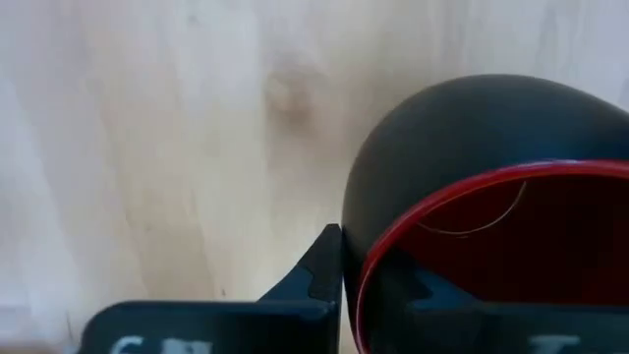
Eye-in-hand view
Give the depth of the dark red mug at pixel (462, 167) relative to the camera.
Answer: approximately 70 mm
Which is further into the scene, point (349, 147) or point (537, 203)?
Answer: point (349, 147)
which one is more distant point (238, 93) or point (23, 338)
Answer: point (23, 338)
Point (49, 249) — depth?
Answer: approximately 208 mm
